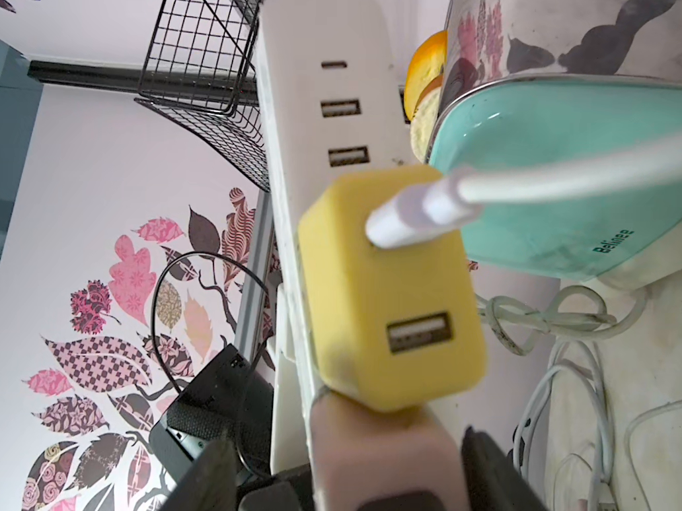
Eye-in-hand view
If I wanted my jaws lined up with the pink adapter at <382, 485>, how far would I slide sideways in millimetres? Count right as positive.
Answer: 6
Give the distance from the end effector fingertips to the yellow adapter at <386, 300>. (Unit: millimetres)
Answer: 40
Report the depth value at the pink adapter at <382, 485>. (Unit: millimetres)
Answer: 72
